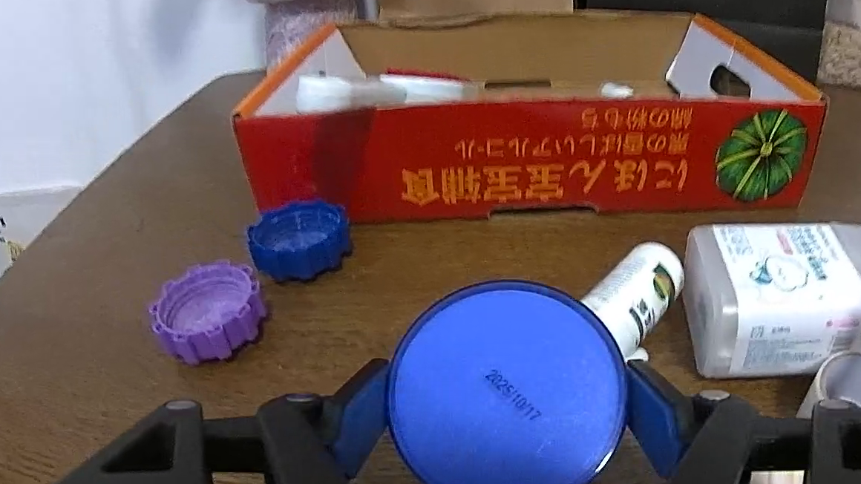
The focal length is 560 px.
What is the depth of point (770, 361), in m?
0.185
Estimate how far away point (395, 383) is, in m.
0.137
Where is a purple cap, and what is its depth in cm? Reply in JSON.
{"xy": [205, 314], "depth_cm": 22.0}
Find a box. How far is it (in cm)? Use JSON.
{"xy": [539, 139], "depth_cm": 27.3}
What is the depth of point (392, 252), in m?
0.278
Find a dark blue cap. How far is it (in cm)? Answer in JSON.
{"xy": [506, 381], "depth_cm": 13.7}
